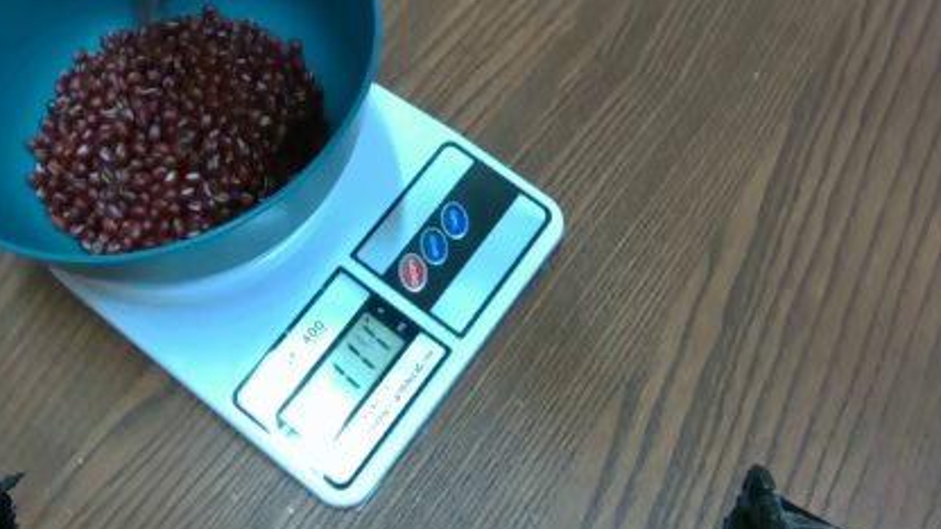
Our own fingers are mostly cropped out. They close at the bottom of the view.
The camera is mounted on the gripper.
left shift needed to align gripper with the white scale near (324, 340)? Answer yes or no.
Yes.
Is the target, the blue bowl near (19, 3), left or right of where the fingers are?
Left, judging by the image.
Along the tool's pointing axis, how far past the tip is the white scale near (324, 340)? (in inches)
It's 6.8 in.
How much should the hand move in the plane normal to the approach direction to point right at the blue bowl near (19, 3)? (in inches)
In the end effector's frame, pointing the fingers straight at the blue bowl near (19, 3) calls for a shift of 5.6 in to the left and 1.5 in up.
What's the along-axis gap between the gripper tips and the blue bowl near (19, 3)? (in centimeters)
Approx. 23.1 cm.
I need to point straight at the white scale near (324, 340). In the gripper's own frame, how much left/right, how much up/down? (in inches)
The gripper should go 0.8 in to the left and 3.1 in down.
